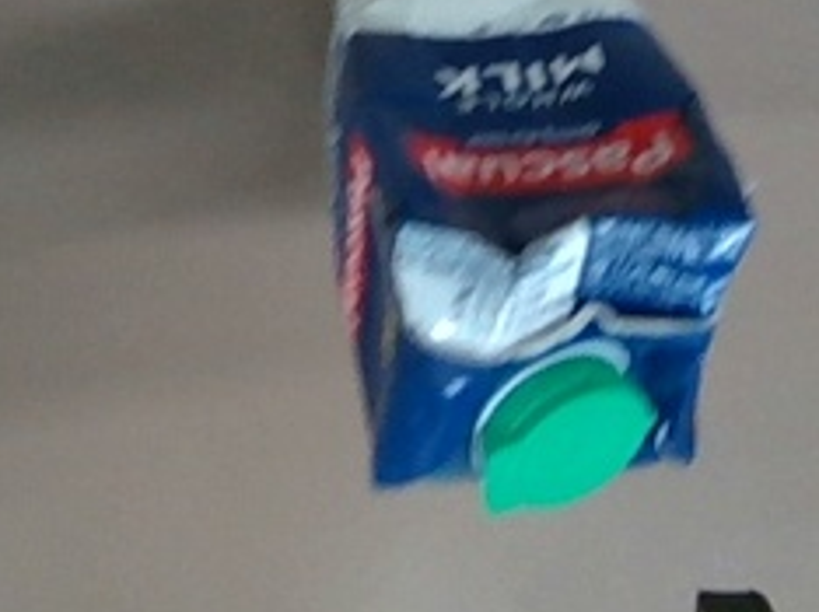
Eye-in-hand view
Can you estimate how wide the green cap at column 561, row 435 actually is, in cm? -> approx. 3.2 centimetres
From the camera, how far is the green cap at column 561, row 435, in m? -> approx. 0.245 metres
